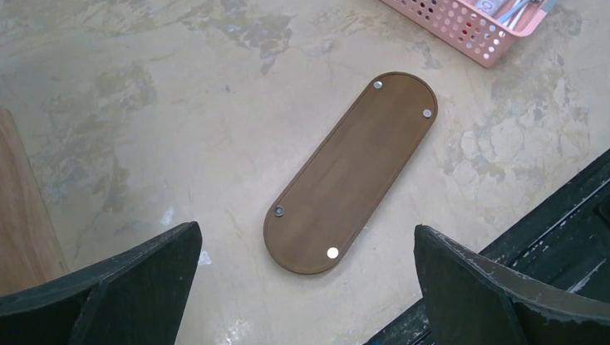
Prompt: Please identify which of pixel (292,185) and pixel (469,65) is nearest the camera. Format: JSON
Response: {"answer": "pixel (292,185)"}

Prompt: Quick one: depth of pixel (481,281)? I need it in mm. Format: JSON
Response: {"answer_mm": 84}

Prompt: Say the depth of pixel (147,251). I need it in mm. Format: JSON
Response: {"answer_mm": 108}

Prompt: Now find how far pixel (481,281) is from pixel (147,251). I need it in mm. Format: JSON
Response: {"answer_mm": 92}

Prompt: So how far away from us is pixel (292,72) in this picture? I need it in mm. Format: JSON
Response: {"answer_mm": 519}

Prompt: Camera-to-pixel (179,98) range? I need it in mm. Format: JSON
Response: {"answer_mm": 503}

